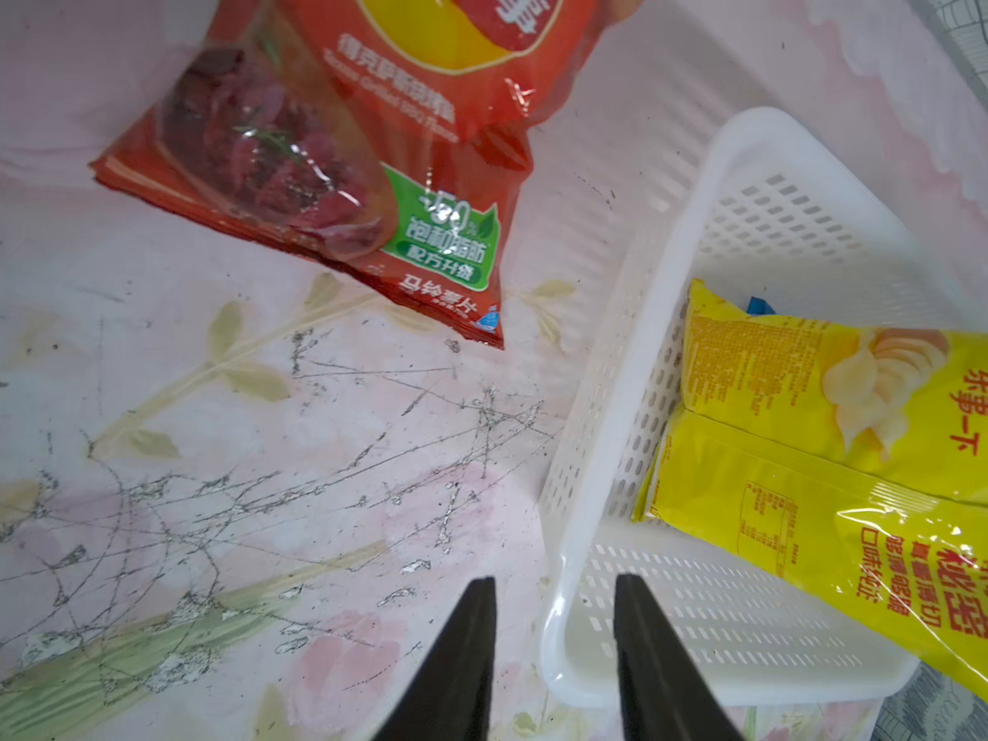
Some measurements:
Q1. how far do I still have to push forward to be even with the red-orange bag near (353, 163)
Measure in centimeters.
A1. 10.9 cm

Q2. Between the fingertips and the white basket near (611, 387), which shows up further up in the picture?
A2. The white basket near (611, 387)

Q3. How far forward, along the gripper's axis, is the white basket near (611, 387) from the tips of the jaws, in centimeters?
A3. 9.0 cm

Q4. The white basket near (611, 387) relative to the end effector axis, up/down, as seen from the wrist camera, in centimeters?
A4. Up by 0.1 cm

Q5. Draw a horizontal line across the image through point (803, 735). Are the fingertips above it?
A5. Yes

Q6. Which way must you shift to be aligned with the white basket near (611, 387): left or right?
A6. Right

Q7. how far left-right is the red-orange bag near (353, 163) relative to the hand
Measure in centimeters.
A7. Left by 7.6 cm

